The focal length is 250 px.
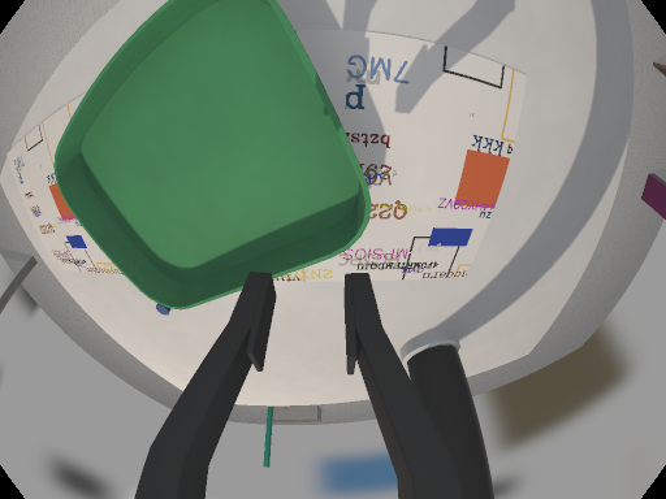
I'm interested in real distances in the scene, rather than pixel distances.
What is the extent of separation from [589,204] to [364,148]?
0.296 m

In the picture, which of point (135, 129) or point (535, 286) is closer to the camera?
point (135, 129)

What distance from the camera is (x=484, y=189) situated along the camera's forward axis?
175 mm

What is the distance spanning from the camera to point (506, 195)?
0.180 m

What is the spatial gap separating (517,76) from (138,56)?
265mm

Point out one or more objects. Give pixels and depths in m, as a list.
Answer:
- tray (211, 155): 0.151 m

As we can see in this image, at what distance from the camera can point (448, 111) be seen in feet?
0.454

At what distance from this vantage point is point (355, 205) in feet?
0.576

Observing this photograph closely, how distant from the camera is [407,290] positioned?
24.9 centimetres

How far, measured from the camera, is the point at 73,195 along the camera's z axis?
0.425 feet

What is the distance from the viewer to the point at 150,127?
131mm

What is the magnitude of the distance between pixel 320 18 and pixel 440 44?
0.253ft

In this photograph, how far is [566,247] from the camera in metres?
0.222

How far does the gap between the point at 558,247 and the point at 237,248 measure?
371 mm

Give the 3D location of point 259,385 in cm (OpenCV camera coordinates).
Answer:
(-14.2, 26.3, 41.3)

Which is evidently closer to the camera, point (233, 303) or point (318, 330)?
point (233, 303)

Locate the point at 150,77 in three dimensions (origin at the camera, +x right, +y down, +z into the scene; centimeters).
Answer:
(-12.7, -12.0, 10.7)

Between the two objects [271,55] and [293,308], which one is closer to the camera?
[271,55]
